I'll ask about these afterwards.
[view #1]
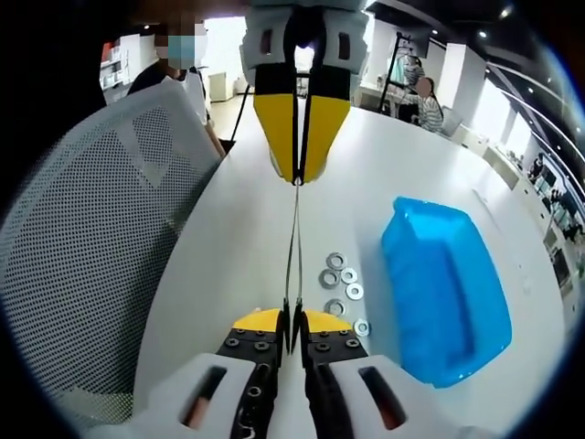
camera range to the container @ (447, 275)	16.5 cm
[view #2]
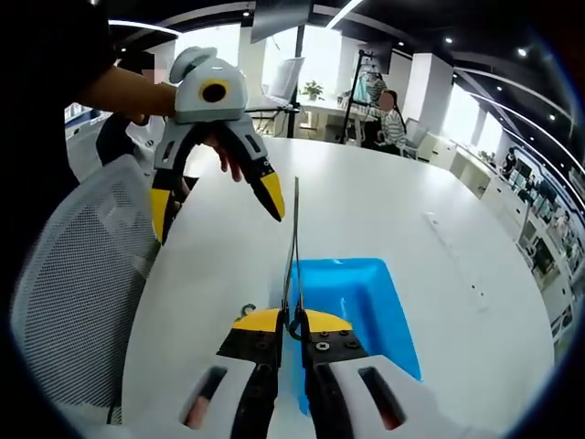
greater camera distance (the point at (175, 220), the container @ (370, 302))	the point at (175, 220)
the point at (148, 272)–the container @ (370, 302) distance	34.6 cm
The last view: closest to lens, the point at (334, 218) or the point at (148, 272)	the point at (148, 272)
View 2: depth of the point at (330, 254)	29.9 cm
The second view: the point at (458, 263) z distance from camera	30.4 cm
